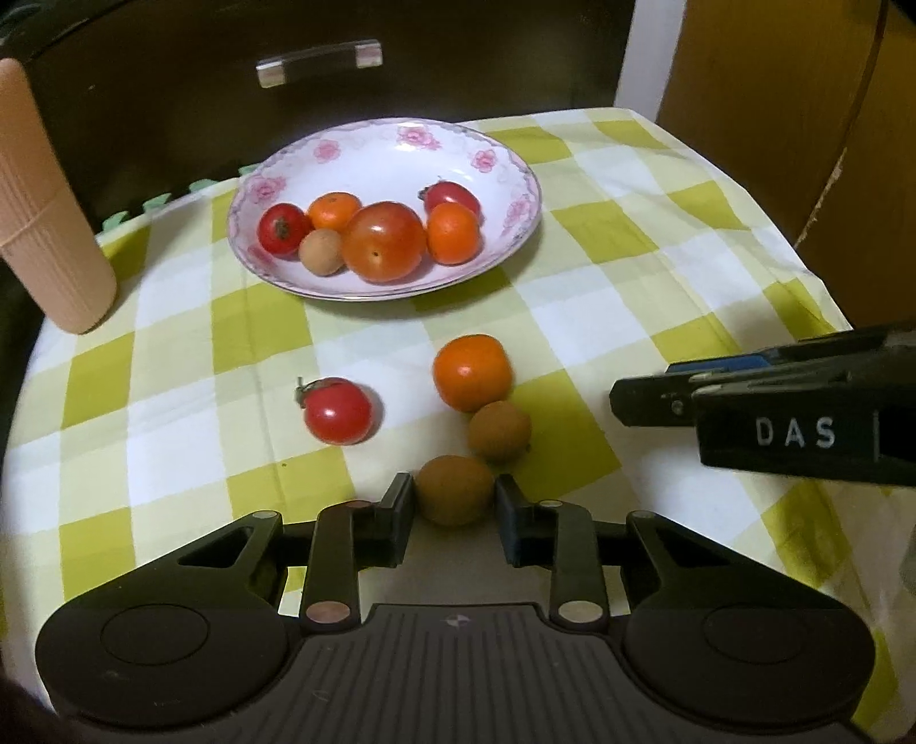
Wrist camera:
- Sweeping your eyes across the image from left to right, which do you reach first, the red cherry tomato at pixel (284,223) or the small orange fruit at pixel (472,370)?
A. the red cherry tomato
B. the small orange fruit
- A. the red cherry tomato
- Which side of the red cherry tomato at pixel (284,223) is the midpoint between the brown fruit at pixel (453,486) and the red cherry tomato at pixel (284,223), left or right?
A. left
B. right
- B. right
